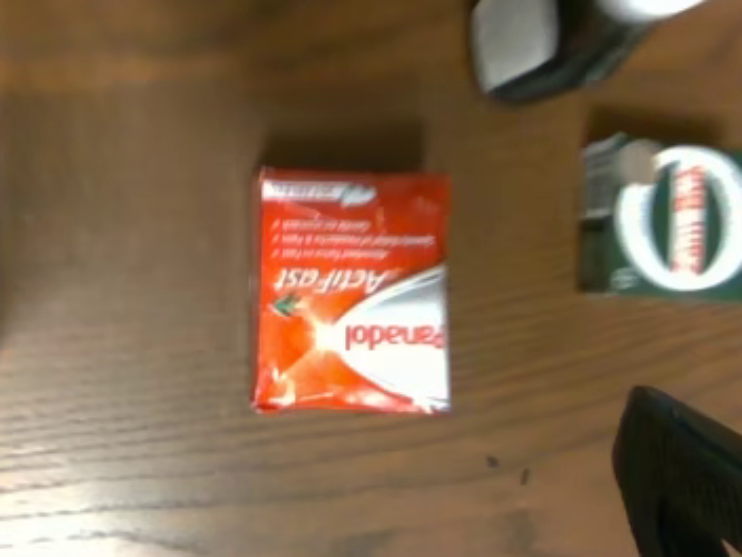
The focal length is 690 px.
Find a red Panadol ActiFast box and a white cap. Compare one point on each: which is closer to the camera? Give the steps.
Red Panadol ActiFast box: at (350, 290), depth ≈ 24.0 cm
White cap: at (610, 1), depth ≈ 19.6 cm
Depths: 19.6 < 24.0
Closer to the camera: white cap
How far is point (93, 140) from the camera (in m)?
0.266
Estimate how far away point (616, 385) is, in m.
0.286
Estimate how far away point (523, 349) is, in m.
0.282
